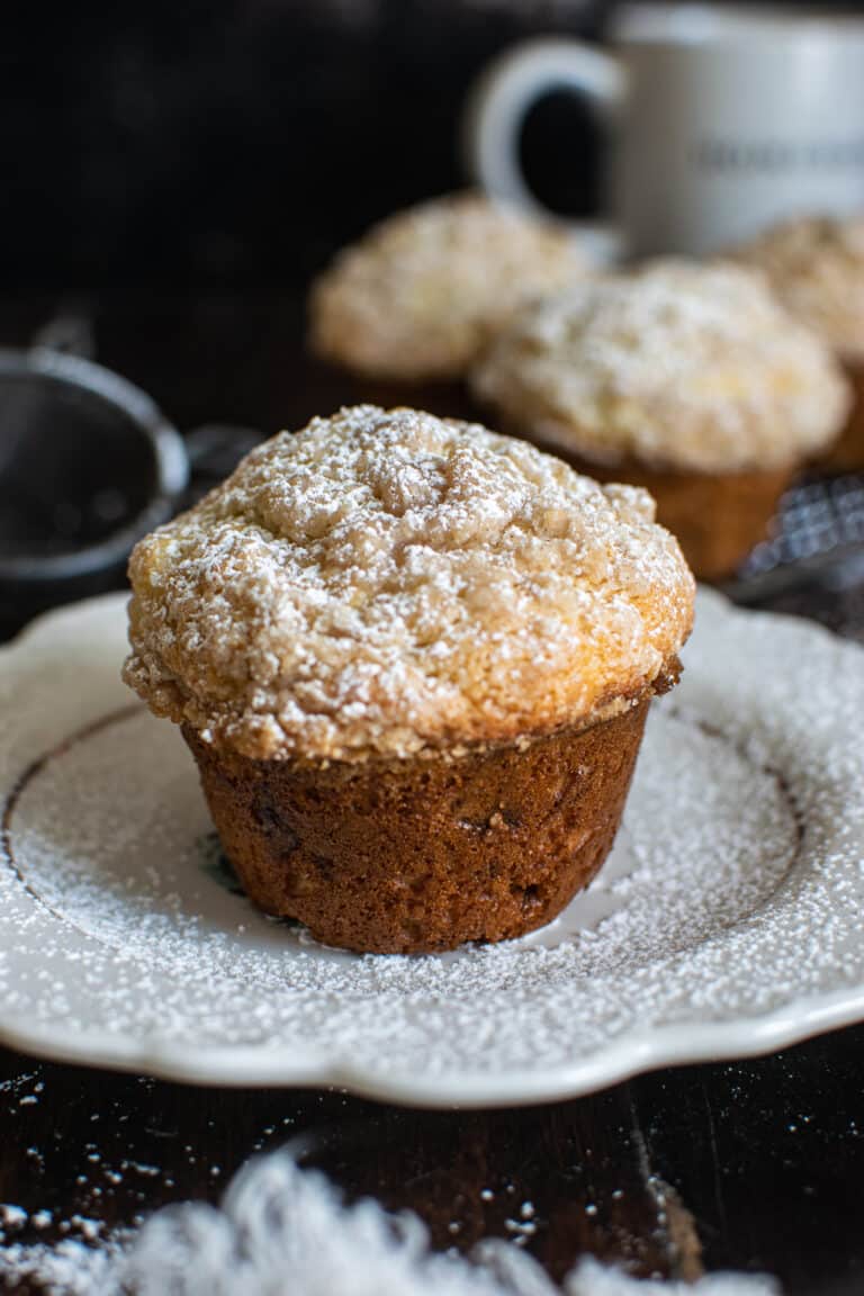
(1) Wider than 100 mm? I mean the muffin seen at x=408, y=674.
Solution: no
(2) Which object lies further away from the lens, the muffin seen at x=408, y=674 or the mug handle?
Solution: the mug handle
